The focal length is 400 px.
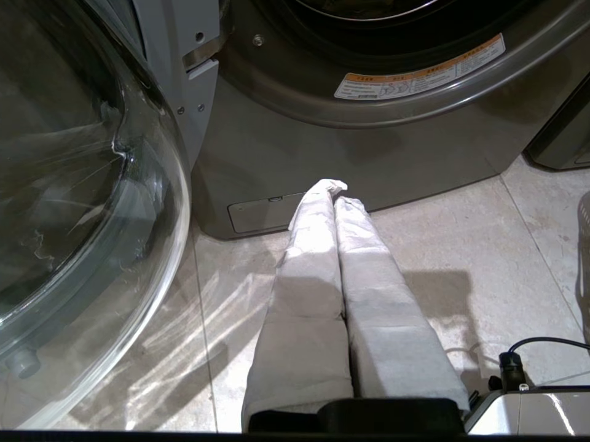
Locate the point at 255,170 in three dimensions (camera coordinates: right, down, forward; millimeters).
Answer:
(-59, -76, 611)

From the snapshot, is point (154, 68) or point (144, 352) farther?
point (144, 352)

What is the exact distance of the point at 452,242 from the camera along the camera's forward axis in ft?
2.678

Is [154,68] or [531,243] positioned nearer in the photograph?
[154,68]

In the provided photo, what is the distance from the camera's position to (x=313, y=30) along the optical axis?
442 mm

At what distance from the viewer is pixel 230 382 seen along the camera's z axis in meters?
0.708

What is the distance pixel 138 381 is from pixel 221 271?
0.250 metres

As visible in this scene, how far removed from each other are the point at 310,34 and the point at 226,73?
0.103 metres

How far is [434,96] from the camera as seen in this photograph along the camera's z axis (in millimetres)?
572

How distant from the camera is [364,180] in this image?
2.354 feet

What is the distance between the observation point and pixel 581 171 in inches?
34.87

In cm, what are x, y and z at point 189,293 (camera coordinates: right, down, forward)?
(-20.9, 14.4, 79.1)

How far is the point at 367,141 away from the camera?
61.2cm

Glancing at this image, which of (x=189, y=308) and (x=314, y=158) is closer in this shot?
(x=314, y=158)

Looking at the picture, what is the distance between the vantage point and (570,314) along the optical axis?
0.738 m

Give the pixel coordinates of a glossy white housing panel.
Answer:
(554, 412)

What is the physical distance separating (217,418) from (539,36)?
0.764 meters

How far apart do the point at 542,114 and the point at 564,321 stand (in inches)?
15.06
